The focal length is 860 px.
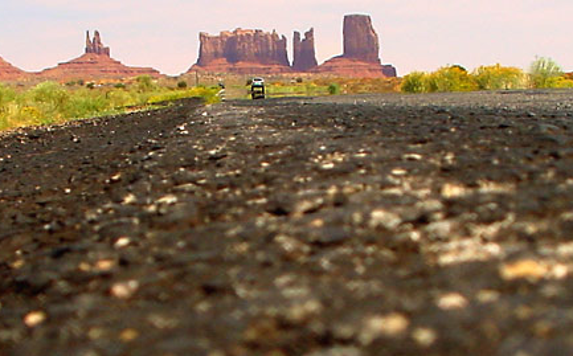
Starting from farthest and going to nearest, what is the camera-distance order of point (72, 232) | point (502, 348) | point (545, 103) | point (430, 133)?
point (545, 103), point (430, 133), point (72, 232), point (502, 348)

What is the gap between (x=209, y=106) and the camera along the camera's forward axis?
24809mm

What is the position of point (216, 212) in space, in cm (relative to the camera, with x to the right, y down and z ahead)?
(-26, 13, 319)

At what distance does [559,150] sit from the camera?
4.01 m

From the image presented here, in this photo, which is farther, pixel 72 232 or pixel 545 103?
pixel 545 103

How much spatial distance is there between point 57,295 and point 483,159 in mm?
2093

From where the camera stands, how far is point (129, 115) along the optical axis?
2454 centimetres

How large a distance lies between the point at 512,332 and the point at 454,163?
2.26 metres

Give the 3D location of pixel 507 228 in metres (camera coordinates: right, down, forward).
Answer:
(0.60, 0.14, 2.34)

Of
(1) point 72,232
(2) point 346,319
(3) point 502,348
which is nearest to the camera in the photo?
(3) point 502,348

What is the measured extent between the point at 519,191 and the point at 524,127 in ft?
9.11

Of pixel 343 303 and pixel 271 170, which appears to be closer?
pixel 343 303

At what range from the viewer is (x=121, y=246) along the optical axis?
2846 millimetres

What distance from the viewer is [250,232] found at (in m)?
2.71

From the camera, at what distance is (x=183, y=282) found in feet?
7.40

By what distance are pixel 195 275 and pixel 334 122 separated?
6.22m

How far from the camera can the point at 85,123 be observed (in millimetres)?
21396

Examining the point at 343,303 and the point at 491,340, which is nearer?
the point at 491,340

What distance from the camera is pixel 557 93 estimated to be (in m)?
18.9

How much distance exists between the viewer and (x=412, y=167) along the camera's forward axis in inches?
145

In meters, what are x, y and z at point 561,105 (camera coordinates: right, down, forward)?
(3.58, -0.95, 11.20)

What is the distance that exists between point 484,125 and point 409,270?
4.27m

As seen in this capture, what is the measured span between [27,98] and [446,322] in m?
33.4
